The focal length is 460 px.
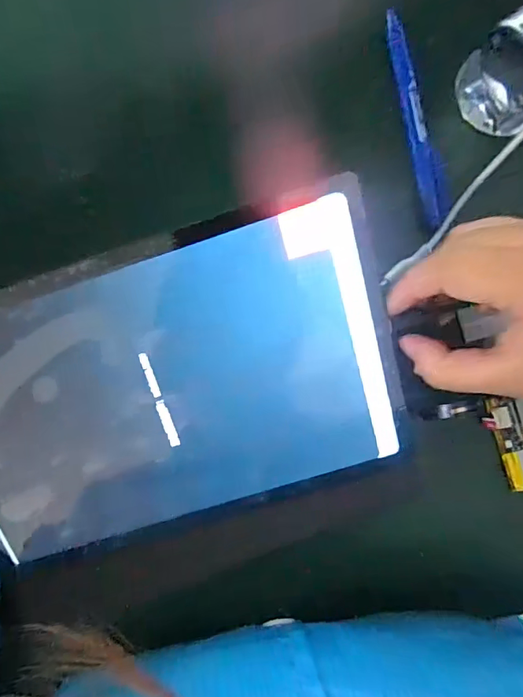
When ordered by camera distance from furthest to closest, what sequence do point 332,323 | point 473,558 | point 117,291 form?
point 473,558, point 332,323, point 117,291

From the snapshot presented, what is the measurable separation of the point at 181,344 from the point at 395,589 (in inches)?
7.45

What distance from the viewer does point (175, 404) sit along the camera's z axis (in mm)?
234

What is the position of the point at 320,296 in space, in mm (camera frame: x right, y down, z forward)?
(27, -24, 232)

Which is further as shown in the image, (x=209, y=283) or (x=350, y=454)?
(x=350, y=454)

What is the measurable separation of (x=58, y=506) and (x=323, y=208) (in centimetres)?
20.3

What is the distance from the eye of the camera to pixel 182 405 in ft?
0.769

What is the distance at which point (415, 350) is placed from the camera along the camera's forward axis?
0.237 m

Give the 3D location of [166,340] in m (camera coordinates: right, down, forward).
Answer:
(-0.048, -0.004, 0.226)

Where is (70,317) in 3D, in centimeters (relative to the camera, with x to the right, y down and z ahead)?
(-9.2, -1.5, 21.5)

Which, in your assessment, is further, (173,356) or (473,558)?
(473,558)

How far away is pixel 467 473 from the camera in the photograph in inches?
11.21

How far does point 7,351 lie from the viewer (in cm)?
21.2

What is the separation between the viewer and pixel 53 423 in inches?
9.03

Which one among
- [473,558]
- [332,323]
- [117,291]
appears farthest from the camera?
[473,558]

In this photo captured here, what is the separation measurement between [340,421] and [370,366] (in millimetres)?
32

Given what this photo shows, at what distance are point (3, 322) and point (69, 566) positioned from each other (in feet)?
0.443

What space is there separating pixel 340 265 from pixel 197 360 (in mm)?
82

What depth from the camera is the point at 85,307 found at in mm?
214

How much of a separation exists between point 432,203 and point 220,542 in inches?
8.88

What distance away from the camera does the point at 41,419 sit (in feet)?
0.744

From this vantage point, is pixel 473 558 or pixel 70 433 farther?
pixel 473 558

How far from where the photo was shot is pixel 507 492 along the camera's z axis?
0.278m
